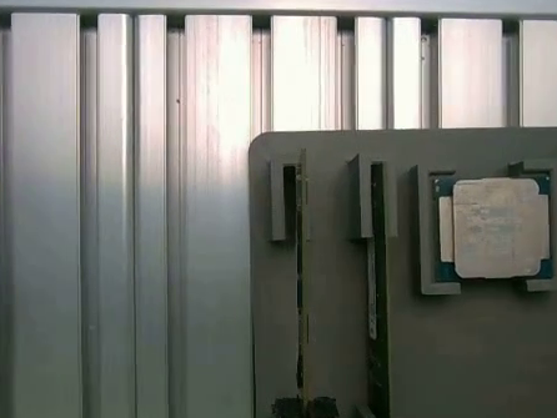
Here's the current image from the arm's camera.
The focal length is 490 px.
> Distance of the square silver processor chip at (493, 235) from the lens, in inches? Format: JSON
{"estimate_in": 8.2}
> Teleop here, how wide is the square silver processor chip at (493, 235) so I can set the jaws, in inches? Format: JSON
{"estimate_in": 1.9}
